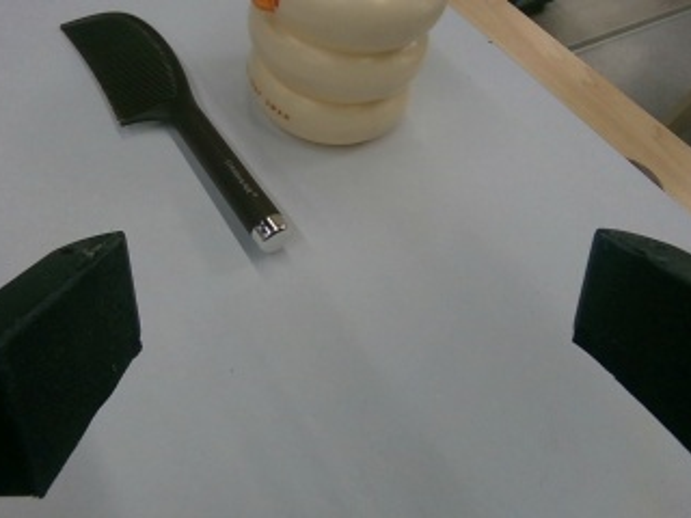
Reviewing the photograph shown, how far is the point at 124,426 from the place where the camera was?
18.6 centimetres

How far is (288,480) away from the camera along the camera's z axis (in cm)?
18.9

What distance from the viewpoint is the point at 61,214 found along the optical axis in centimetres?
22.8

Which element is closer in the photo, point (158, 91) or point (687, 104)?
point (158, 91)

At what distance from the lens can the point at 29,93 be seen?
0.861 ft

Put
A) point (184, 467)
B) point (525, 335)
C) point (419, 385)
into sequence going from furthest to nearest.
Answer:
1. point (525, 335)
2. point (419, 385)
3. point (184, 467)

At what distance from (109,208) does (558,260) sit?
252 millimetres

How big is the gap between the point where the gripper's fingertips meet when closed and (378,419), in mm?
117

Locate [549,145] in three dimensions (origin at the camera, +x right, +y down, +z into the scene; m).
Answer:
(0.141, -0.079, 0.331)

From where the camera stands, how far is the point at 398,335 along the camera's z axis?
0.765ft

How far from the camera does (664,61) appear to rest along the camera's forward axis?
6.059 ft

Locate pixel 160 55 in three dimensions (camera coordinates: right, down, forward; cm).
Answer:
(-11.6, -12.8, 28.6)

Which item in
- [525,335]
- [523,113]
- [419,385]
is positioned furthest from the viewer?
[523,113]

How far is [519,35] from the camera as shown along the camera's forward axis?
16.94 inches

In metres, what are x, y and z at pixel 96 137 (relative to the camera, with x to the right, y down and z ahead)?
(-0.141, -0.069, 0.257)

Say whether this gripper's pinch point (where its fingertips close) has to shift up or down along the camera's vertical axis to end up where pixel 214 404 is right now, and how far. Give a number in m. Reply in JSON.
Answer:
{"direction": "down", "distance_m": 0.054}

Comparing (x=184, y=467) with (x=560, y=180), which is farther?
(x=560, y=180)

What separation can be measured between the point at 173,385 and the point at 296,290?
0.073m

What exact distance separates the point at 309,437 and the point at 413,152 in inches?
7.31

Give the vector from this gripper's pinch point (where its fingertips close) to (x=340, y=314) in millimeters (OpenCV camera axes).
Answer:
(-6, 19, 120)

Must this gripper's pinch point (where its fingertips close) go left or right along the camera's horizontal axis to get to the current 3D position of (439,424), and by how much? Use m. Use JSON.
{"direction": "right", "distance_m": 0.039}

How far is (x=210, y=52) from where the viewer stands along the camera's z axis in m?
0.311

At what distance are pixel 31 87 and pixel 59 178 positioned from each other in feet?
0.239

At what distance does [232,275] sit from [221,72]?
5.98 inches

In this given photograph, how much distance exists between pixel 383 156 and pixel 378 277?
0.286 feet

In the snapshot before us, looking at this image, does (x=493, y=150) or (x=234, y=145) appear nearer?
(x=234, y=145)

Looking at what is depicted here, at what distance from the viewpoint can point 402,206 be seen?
0.276m
